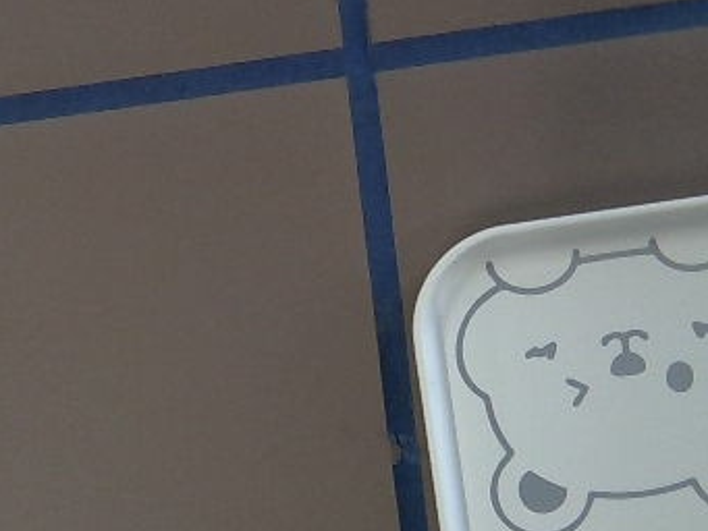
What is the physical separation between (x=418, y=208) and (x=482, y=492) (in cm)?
10.1

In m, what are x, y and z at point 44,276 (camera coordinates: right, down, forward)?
(-0.110, 0.004, 0.336)

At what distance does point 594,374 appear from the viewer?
34.0 cm

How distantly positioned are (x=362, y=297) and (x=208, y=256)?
0.056m

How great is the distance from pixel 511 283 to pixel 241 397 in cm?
10.1

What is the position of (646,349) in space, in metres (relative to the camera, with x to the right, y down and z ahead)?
(0.099, 0.029, 0.341)

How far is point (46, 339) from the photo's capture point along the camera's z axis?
1.100ft

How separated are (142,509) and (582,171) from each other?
0.635ft

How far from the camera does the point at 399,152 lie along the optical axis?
34.2cm

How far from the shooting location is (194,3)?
1.113 ft

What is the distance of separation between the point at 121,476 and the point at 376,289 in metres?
0.113

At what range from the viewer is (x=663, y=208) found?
335 millimetres

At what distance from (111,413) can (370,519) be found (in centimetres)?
10.0

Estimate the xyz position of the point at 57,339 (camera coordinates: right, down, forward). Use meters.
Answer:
(-0.106, 0.026, 0.335)

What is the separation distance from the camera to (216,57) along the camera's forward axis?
13.37 inches

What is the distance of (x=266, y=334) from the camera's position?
339 mm

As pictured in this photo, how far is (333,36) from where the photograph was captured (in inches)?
13.44

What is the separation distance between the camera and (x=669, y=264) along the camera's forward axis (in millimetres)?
343
